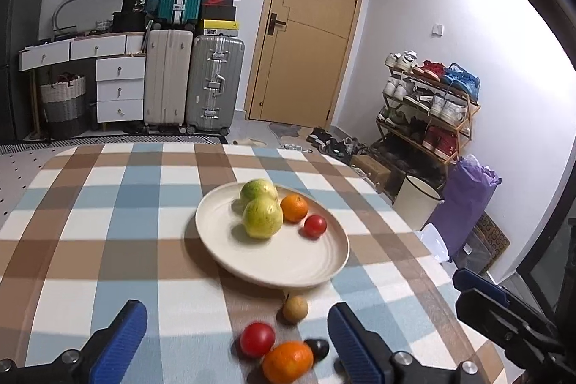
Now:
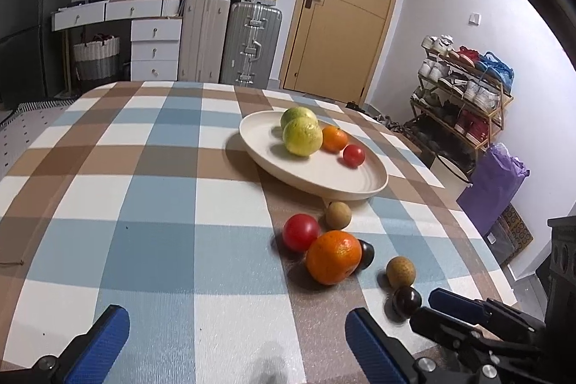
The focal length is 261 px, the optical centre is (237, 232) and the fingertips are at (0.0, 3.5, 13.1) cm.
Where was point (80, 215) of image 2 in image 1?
[55, 328]
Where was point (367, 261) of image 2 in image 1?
[322, 355]
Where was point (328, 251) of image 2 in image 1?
[279, 368]
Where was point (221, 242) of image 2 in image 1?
[184, 352]
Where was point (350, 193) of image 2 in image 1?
[308, 283]
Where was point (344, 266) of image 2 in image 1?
[296, 376]
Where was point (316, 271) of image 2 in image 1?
[271, 379]
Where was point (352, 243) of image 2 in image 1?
[302, 356]
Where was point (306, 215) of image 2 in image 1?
[262, 323]
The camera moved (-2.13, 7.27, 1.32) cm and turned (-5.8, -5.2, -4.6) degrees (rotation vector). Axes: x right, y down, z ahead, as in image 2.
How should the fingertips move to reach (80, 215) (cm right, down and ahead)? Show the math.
Match in image 1: (55, 328)
Lens distortion: too large to triangulate
Estimated depth: about 20.0 cm
Right of the camera: about -13.9 cm
Down from the camera: about -1.5 cm
Offset = (right, down, depth) - fingertips = (-13.9, -1.5, 20.0) - (0.0, 3.5, 13.1) = (-13.9, -5.0, 6.9) cm
Would closing now pinch that exact spot? no
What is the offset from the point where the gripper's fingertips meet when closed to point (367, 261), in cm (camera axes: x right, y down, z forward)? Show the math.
Match in image 1: (322, 355)
Lens distortion: too large to triangulate
Estimated depth: about 19.5 cm
Right of the camera: about 10.7 cm
Down from the camera: about 2.4 cm
Offset = (right, down, depth) - fingertips = (10.7, 2.4, 19.5) - (0.0, 3.5, 13.1) = (10.7, -1.1, 6.4) cm
Would closing now pinch that exact spot? no
